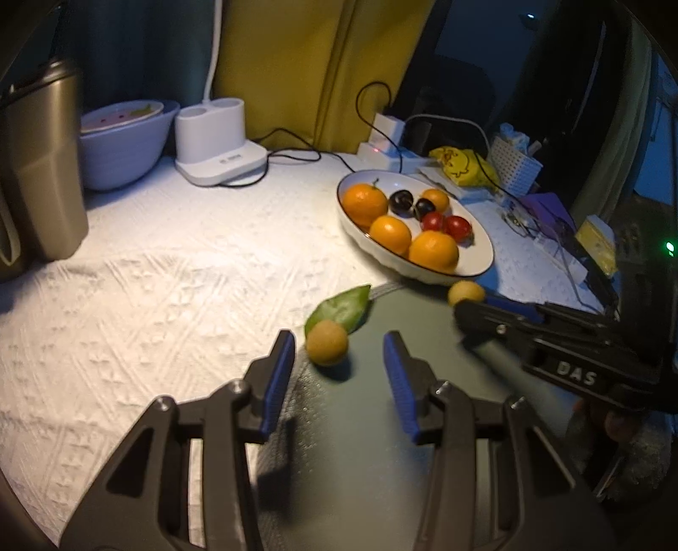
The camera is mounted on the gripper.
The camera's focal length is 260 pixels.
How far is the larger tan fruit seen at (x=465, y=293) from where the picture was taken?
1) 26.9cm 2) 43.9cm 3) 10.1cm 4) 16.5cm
4) 16.5cm
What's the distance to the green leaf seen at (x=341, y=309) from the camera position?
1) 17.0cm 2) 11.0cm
1) 17.0cm
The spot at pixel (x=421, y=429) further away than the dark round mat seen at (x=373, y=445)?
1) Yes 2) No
2) No
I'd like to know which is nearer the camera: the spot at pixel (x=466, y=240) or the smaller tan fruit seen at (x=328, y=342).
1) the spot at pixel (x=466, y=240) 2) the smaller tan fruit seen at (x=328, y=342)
2) the smaller tan fruit seen at (x=328, y=342)
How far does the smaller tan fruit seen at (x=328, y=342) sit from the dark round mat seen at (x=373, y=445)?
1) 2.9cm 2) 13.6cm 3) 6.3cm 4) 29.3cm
3) 6.3cm
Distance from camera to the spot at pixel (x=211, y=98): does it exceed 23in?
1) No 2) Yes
1) No
